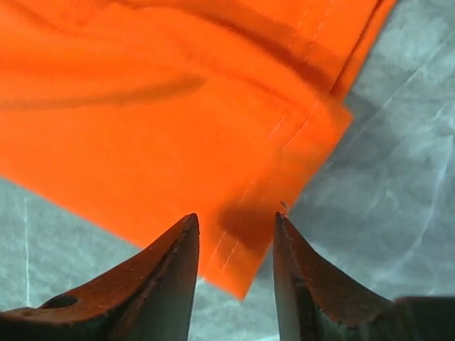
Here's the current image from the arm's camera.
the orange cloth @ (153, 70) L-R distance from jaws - 0.027 metres left.
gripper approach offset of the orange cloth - 0.034 metres.
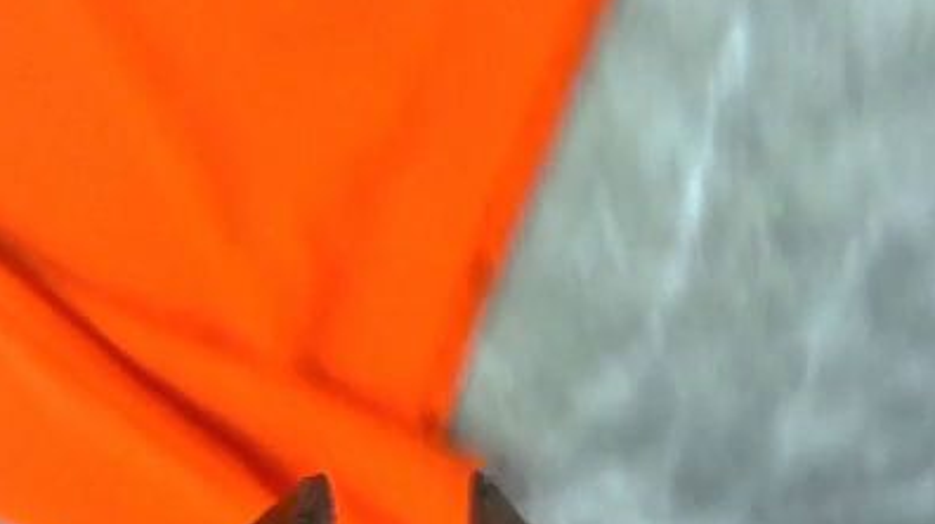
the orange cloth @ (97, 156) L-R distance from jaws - 0.068 metres left.
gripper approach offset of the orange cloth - 0.087 metres.
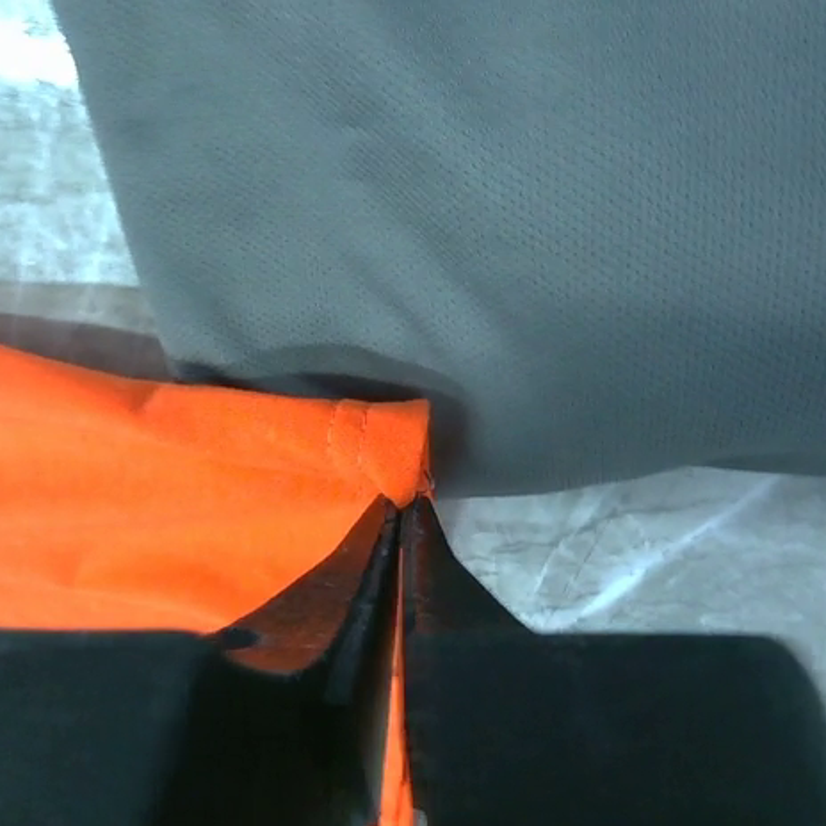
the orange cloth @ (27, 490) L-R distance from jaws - 0.094 metres left.
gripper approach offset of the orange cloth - 0.015 metres.
